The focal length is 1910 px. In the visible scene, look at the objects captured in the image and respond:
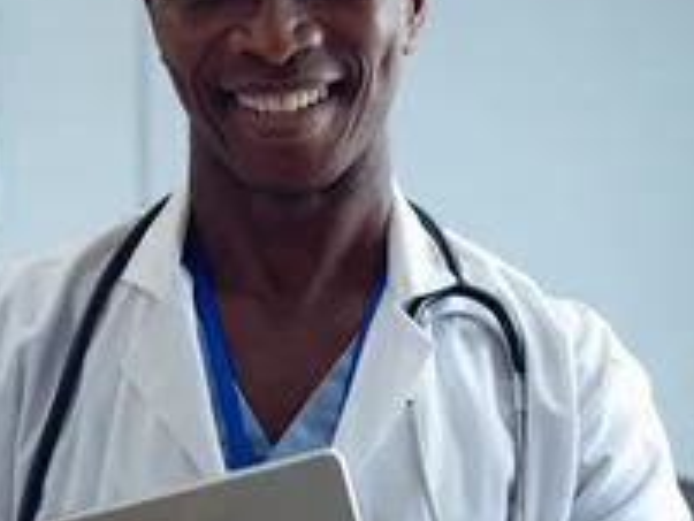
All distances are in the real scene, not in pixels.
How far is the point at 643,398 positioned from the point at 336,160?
0.24 meters

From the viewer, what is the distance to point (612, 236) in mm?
4227

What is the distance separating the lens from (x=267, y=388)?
1129mm

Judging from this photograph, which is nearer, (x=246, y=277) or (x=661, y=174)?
(x=246, y=277)

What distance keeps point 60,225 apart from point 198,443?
3.15 metres

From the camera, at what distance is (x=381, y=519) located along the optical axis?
3.55 feet

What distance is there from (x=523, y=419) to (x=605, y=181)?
316cm

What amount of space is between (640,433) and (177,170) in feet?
10.1

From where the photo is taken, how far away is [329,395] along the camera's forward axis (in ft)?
3.66

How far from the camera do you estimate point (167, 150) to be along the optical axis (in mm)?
4168

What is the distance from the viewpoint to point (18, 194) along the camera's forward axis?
4181 millimetres

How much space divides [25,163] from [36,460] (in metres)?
3.14

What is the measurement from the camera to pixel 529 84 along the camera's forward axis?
418 cm

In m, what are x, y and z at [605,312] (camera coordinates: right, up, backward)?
(0.58, -0.11, -4.27)

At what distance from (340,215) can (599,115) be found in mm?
3127

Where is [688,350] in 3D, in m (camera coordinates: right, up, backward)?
(0.77, -0.20, -4.26)

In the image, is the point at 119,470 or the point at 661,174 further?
the point at 661,174

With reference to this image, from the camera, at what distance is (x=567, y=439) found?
109 centimetres

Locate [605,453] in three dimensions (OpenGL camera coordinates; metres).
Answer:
(0.15, -0.11, -1.10)

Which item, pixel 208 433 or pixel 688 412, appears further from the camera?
pixel 688 412

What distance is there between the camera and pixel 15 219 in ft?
13.8
